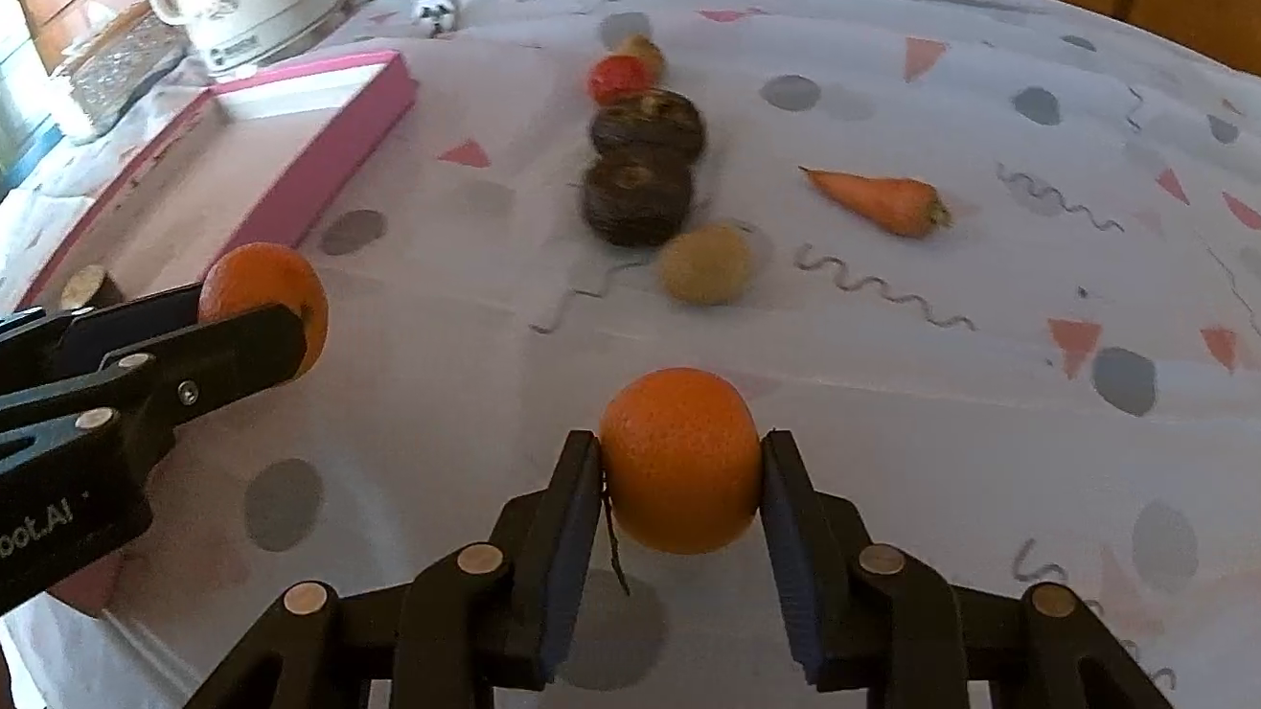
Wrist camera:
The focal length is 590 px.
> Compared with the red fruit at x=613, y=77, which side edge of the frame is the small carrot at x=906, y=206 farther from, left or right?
Left.
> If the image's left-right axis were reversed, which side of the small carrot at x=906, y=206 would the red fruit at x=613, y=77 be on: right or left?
Right.
